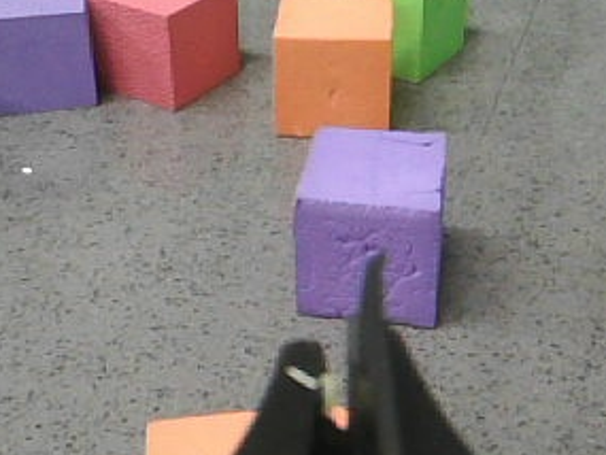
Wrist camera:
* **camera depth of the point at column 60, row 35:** 56.9 cm
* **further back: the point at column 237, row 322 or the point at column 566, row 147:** the point at column 566, row 147
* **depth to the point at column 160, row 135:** 57.2 cm
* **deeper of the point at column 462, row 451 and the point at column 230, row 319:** the point at column 230, row 319
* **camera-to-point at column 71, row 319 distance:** 44.9 cm
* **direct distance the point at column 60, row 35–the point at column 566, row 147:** 28.1 cm
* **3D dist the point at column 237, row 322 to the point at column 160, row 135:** 16.3 cm
